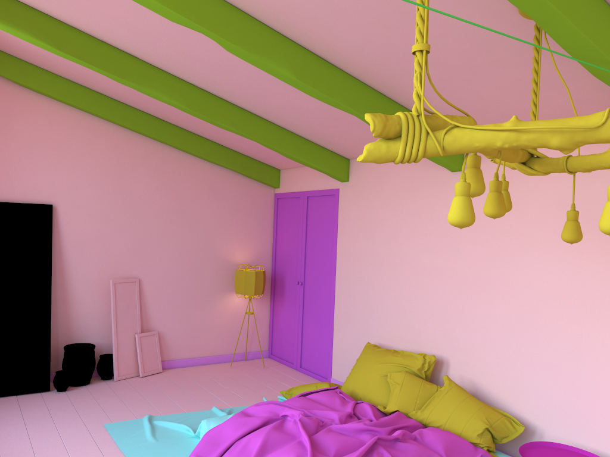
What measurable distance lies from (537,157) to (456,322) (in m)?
2.62

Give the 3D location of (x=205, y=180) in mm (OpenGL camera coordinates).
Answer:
(-1441, 780, -7627)

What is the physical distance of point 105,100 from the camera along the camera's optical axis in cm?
672

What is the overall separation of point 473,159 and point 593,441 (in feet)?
10.0

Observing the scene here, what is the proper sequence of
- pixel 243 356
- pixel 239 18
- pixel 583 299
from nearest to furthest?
pixel 239 18, pixel 583 299, pixel 243 356

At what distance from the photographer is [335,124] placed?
5593mm

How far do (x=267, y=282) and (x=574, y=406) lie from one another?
4922 mm

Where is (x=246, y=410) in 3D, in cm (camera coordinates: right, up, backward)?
(-52, -156, -469)

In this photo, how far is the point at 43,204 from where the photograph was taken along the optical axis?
6.43 meters

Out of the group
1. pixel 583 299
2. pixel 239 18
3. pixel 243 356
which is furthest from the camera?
pixel 243 356

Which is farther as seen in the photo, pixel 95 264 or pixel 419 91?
pixel 95 264

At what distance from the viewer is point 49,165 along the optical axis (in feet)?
21.4

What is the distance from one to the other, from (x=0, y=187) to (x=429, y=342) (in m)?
5.22

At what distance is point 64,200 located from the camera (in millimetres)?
6609

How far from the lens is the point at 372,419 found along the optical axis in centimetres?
462

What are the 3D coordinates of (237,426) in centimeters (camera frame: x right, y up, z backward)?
(-56, -158, -435)

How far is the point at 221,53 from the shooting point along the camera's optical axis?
4631mm

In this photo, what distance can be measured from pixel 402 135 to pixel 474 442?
331cm

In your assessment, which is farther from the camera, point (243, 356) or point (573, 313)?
point (243, 356)

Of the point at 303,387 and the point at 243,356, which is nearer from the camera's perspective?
the point at 303,387

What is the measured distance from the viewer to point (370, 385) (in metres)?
5.30

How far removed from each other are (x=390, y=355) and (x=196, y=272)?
10.9 ft

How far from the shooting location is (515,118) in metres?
1.87
